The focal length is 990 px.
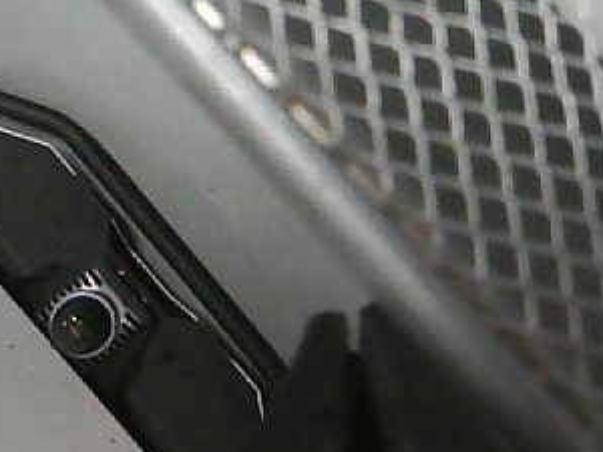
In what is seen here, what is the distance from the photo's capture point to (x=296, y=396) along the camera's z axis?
9.4cm

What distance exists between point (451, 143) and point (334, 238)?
2.1 cm

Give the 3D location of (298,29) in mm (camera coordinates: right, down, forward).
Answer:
(0, -22, 109)

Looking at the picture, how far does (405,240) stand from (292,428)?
26 mm

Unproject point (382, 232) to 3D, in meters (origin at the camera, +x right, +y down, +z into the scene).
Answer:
(0.009, 0.001, 0.105)

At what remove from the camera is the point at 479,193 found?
0.382 feet

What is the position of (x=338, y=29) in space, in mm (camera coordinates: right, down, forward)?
(4, -23, 112)

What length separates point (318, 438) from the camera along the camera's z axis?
0.284ft

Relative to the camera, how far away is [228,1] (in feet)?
0.347

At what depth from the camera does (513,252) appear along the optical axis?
11.6 cm

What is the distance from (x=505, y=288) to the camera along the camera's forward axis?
0.114 metres

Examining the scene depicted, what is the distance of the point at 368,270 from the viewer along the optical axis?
105mm

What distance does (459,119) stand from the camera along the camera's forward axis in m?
0.118

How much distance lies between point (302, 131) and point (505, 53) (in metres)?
0.037

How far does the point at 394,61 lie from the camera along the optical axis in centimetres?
11.5

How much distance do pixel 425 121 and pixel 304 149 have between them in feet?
0.062
